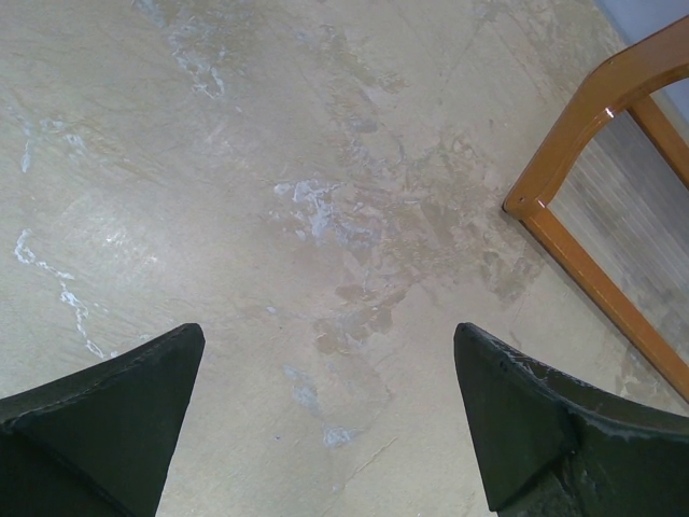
Query: I want to know how far the spot at pixel x=284, y=404 is from the camera. Reply in plain English.
Result: That's 270 mm.
Query: Distance of the spot at pixel x=515, y=360 from camera < 70 mm?
Result: no
Query: Along the viewing direction, how far away is the spot at pixel x=411, y=302? Reply in plain English.
Result: Roughly 306 mm.
Query: depth of the spot at pixel x=202, y=144
Reply in plain English.
Result: The spot at pixel x=202, y=144 sits about 260 mm away.
Query: What's the z-distance of the spot at pixel x=563, y=264 from the camera? Reply in plain English.
Result: It's 338 mm away.
Query: Compute the depth of the spot at pixel x=440, y=18 in camera coordinates. Reply in plain English.
Result: It's 330 mm away.
